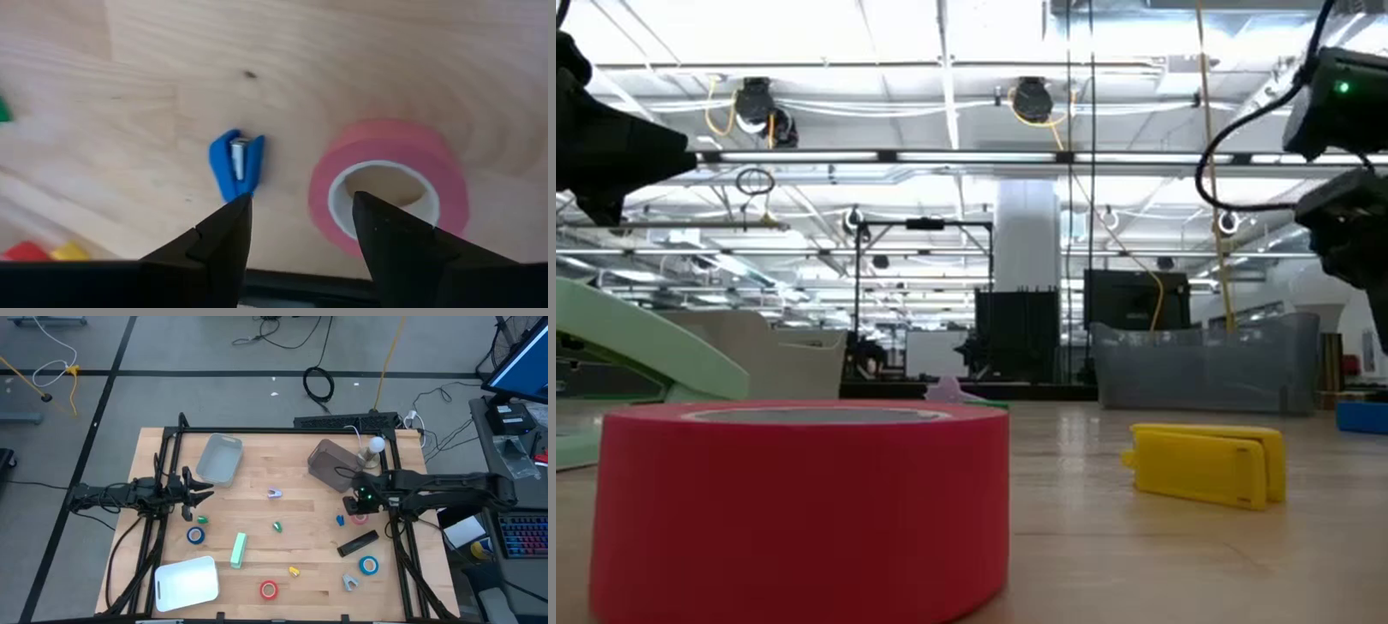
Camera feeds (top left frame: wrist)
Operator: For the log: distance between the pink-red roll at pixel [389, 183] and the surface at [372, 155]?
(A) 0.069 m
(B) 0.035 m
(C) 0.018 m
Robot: (B)
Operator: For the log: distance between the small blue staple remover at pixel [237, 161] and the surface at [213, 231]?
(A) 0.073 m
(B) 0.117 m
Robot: (A)
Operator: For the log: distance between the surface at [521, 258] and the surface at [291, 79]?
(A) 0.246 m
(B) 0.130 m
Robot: (B)
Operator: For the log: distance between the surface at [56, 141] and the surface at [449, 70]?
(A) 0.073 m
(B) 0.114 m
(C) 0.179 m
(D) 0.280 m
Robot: (D)
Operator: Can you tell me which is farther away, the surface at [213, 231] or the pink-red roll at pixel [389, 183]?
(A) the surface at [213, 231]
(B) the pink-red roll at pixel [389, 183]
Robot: (B)
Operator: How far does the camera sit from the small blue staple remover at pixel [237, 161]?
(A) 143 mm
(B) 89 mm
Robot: (A)
